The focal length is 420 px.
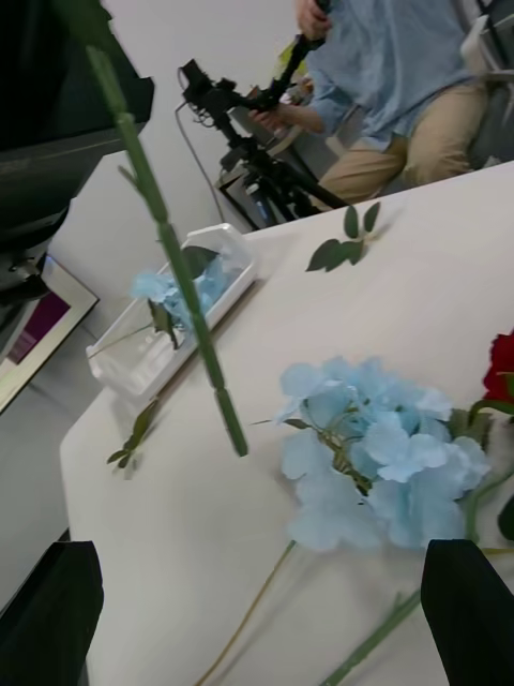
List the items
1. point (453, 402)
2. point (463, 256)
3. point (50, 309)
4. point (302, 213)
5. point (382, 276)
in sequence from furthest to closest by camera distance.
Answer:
1. point (50, 309)
2. point (302, 213)
3. point (382, 276)
4. point (463, 256)
5. point (453, 402)

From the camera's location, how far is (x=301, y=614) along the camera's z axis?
0.993ft

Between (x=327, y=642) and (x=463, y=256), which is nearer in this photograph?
(x=327, y=642)

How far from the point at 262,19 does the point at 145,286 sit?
255.4 cm

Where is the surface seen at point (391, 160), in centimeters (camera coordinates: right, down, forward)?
(47.9, -63.2, 143.5)

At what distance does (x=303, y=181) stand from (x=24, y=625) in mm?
1363

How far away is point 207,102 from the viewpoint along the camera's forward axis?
3.638 feet

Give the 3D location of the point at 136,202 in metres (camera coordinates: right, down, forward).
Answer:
(-0.652, -0.807, 2.378)

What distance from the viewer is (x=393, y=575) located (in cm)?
27.5

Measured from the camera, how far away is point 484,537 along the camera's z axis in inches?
9.92

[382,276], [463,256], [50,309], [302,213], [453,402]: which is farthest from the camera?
[50,309]

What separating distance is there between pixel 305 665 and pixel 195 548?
0.602 ft

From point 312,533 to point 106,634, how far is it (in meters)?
0.33

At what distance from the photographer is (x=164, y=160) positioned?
2394 mm

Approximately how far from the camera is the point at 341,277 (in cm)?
60.0

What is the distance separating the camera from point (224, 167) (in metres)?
2.37

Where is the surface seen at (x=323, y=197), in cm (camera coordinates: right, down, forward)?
(23.5, -47.7, 136.6)

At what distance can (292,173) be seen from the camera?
127.2 centimetres

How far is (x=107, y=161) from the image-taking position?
2283 mm

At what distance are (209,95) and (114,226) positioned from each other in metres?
1.41

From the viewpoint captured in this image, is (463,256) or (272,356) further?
(272,356)

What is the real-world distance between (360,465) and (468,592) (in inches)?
7.86

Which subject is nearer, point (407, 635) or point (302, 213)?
point (407, 635)
